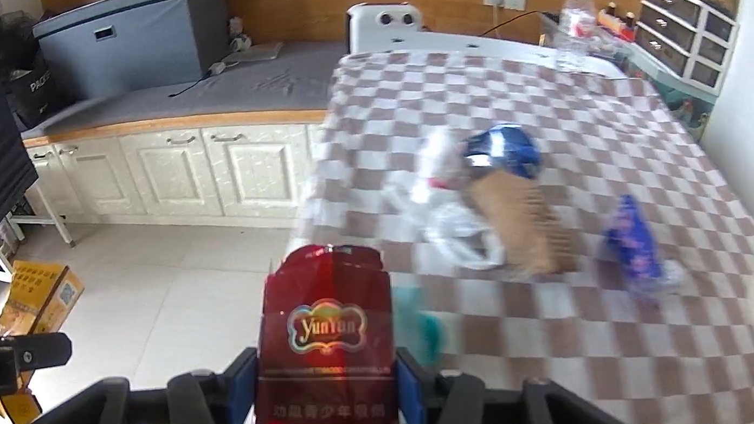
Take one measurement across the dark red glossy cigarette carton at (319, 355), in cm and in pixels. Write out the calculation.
Physical size ≈ 4.2 cm
Edges: (258, 355), (394, 355)
Size in the image = 394 − 258 = 136 px
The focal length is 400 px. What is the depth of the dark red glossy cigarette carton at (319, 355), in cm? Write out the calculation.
Depth = focal length × physical size ÷ size in the image = 400 × 4.2 ÷ 136 = 12.4 cm
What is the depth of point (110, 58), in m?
1.170
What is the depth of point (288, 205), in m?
1.358
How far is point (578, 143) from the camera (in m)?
0.490
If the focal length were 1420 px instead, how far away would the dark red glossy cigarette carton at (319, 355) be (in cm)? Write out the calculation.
Depth = focal length × physical size ÷ size in the image = 1420 × 4.2 ÷ 136 = 43.9 cm
